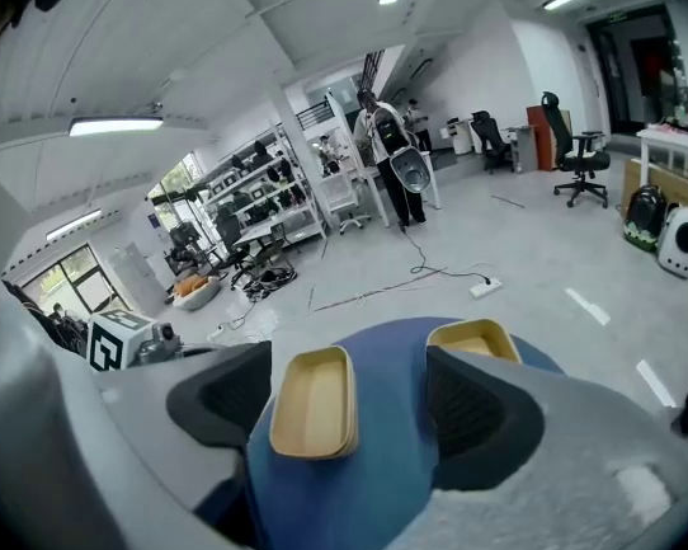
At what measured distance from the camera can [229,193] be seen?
299.8cm

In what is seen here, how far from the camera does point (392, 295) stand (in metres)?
1.394

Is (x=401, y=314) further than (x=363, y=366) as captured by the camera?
Yes

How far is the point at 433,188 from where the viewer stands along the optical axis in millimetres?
2102

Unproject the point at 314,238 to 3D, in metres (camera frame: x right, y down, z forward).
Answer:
(-0.519, -0.634, 3.259)

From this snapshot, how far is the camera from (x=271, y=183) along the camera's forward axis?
2.750 meters

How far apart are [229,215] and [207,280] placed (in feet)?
3.981

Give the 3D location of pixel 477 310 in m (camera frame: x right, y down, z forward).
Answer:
(0.767, 0.220, 0.976)

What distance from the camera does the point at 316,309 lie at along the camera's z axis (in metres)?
1.631

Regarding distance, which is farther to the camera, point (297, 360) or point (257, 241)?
point (257, 241)

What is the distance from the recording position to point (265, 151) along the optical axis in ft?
7.766

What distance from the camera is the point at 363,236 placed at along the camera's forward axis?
246.2 cm

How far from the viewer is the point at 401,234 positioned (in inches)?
82.70

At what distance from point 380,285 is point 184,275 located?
4868 millimetres

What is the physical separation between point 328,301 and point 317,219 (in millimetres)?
1675

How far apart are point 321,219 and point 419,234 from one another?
193.2cm

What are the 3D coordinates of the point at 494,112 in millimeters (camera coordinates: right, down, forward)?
(2666, -2778, 2120)

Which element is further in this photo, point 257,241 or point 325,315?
point 257,241

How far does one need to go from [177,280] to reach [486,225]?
6208 millimetres

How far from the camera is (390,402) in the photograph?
0.258 meters

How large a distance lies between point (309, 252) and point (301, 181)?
1138 millimetres

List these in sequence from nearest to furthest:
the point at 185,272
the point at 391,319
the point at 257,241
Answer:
1. the point at 391,319
2. the point at 257,241
3. the point at 185,272

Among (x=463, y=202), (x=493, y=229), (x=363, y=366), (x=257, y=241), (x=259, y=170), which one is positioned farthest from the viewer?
(x=257, y=241)
